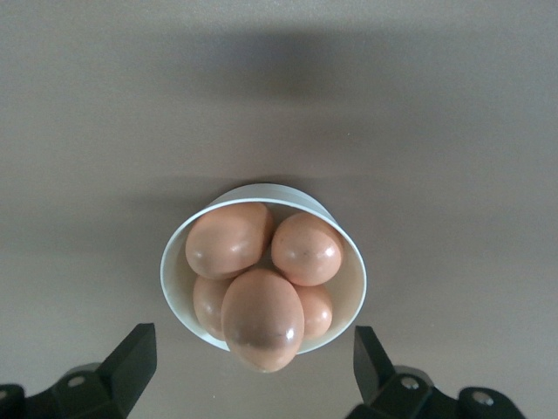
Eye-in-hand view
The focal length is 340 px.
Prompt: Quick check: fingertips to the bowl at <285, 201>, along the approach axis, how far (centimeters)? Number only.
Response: 1.6

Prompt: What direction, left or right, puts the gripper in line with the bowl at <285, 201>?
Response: right

